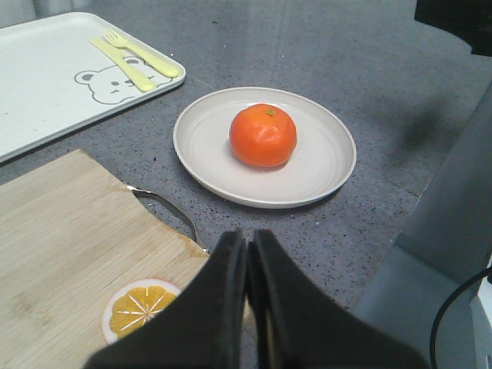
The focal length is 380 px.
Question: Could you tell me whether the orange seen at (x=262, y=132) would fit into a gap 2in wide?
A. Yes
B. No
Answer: B. No

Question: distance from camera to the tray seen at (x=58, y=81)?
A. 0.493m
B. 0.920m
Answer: A. 0.493m

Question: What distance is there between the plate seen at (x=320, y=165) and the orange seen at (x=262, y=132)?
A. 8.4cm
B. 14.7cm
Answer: A. 8.4cm

